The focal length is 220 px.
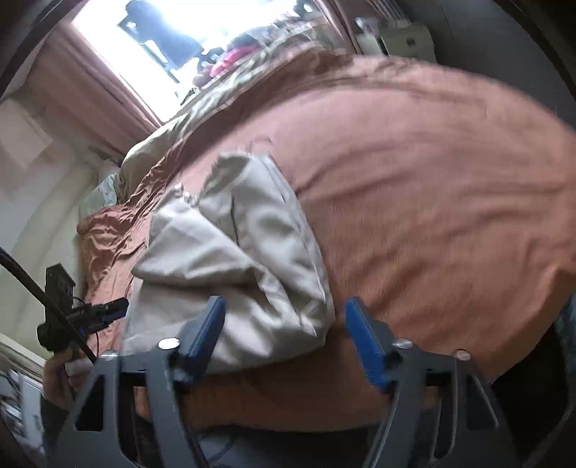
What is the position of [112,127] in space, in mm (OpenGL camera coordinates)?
(-1308, 882, -1214)

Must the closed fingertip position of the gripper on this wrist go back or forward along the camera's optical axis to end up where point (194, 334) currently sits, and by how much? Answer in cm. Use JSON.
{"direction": "back", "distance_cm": 3.9}

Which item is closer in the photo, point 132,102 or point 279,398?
point 279,398

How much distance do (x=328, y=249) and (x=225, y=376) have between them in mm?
228

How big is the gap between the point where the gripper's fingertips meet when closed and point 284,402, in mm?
169

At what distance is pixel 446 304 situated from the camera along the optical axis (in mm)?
186

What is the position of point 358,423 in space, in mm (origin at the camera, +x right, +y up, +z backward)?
(74, -179, -164)

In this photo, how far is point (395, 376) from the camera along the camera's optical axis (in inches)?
2.56

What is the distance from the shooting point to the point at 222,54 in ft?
5.011

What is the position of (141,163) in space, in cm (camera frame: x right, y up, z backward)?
(-84.0, 47.1, -111.4)

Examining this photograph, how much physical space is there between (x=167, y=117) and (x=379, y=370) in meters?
2.240

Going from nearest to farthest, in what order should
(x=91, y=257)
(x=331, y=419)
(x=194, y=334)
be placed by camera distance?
(x=194, y=334)
(x=331, y=419)
(x=91, y=257)

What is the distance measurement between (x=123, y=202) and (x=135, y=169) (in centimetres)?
23.9

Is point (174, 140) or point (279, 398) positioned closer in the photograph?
point (279, 398)

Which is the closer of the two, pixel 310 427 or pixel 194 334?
pixel 194 334

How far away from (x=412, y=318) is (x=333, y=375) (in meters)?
0.103

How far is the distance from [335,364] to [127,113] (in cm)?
189.0

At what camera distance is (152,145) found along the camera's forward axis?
1.080 metres

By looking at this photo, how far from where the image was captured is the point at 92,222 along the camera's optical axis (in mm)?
1074

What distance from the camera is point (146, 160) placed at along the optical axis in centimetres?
110.8

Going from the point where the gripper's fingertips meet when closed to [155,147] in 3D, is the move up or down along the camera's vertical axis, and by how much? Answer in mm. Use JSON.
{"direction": "up", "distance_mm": 584}

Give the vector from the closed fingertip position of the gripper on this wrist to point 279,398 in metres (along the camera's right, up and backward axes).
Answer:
(-0.005, -0.143, -0.092)

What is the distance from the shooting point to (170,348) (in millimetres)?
77

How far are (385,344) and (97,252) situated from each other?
1.417m

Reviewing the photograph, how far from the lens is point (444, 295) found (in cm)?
19.3

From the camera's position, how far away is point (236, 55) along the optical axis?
1238mm

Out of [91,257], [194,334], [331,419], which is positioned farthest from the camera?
[91,257]
